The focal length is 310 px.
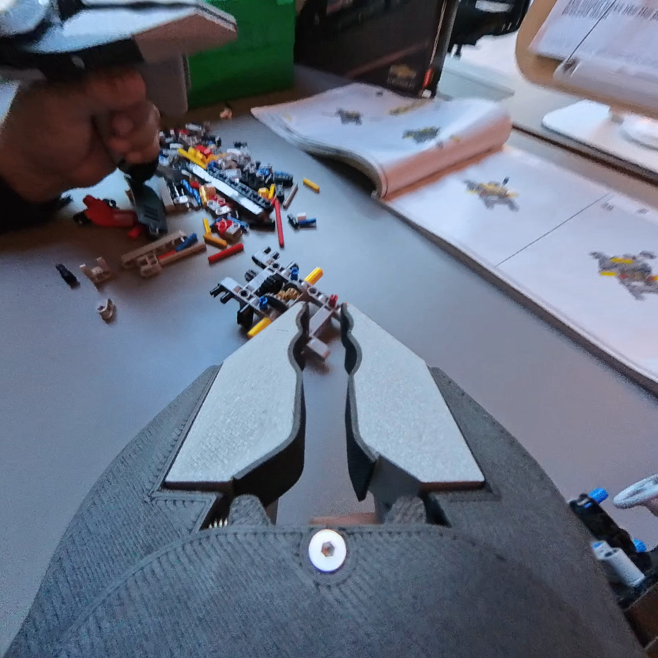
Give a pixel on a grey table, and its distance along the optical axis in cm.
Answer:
[477, 366], 20.0 cm

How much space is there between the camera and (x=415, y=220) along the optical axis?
28.2cm

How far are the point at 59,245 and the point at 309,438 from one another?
275 mm

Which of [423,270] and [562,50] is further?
[562,50]

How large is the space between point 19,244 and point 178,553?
0.344 metres

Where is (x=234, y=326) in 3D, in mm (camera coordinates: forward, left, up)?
(218, 66, 1)

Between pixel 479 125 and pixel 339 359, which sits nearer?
pixel 339 359

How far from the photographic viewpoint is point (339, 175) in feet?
1.104

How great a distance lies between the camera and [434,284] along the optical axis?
24.4 centimetres

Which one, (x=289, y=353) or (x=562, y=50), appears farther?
(x=562, y=50)

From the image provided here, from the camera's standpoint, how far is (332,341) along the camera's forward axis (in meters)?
0.212

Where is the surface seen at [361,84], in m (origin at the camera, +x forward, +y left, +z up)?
(0.496, -0.051, 0.379)

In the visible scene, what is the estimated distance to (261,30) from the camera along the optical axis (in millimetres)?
412

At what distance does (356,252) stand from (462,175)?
164 mm

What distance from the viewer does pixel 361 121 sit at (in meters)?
0.403

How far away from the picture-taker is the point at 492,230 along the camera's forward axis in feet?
0.901

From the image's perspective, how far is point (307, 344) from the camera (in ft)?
0.636

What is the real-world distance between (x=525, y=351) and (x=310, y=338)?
14.3 centimetres
